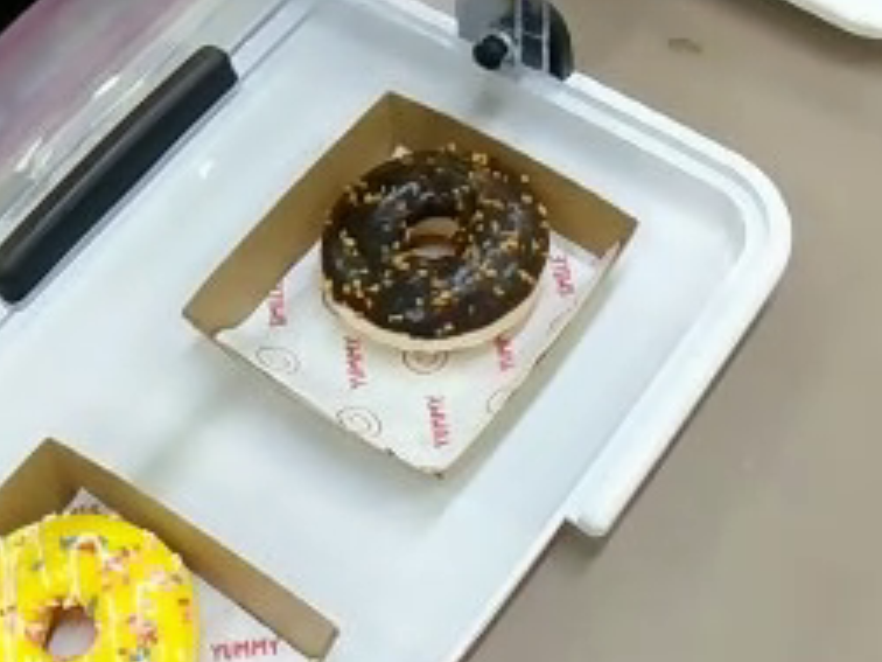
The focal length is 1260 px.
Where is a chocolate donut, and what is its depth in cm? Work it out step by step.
Position in the image: (435, 239)
Edge pixels: (323, 246), (547, 246)
Size in pixels = 547 - 323 = 224 px
Physical size: about 9.1 cm
Depth = focal length * physical size / size in pixels = 1260 * 9.1 / 224 = 51.2 cm
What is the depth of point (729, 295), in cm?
48.9
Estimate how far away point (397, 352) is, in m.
0.520
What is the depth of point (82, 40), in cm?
38.0
